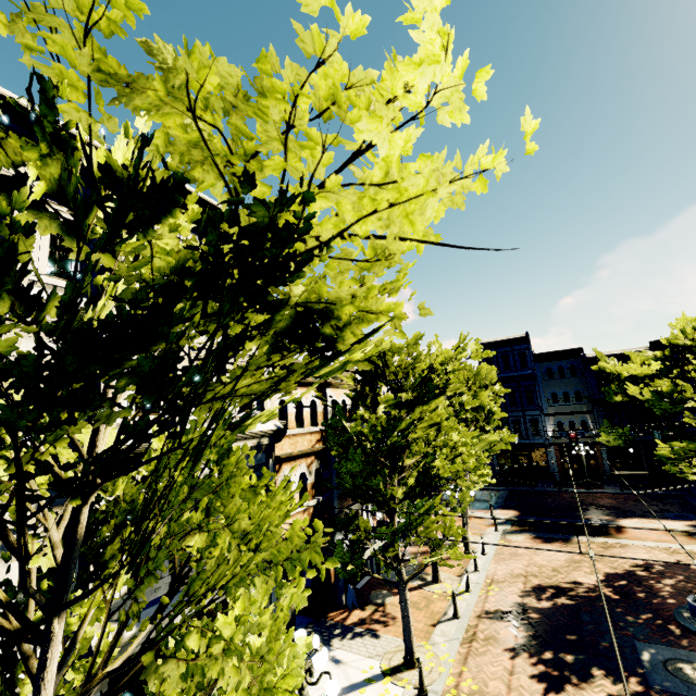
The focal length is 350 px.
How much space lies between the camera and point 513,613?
1284cm

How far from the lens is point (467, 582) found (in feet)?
47.2

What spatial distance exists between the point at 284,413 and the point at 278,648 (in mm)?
9334

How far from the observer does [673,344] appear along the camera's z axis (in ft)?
59.3

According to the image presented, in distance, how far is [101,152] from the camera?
242 centimetres

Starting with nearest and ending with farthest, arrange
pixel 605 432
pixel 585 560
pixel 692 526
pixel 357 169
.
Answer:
1. pixel 357 169
2. pixel 585 560
3. pixel 692 526
4. pixel 605 432

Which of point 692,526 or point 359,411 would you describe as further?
point 692,526

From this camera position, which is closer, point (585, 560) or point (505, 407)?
point (585, 560)

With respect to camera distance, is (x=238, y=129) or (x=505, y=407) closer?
(x=238, y=129)

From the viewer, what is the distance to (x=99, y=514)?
206 inches

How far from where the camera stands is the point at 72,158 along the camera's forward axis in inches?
86.1

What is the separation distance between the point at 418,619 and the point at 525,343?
98.2 ft

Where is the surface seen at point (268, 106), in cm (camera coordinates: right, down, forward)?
(-49, -148, 213)

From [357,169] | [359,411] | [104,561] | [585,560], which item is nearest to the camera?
[357,169]

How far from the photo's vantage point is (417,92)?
212 centimetres

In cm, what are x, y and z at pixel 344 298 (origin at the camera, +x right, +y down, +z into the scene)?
(-4, -46, 326)

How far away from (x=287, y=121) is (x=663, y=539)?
2586 cm

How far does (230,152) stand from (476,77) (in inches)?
63.1

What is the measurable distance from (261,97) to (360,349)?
1789 millimetres

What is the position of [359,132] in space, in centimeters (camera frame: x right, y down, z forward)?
(7, -140, 226)

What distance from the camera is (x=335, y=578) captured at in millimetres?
14211

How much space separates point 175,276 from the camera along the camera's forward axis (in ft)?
9.77

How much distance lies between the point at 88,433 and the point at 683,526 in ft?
93.4
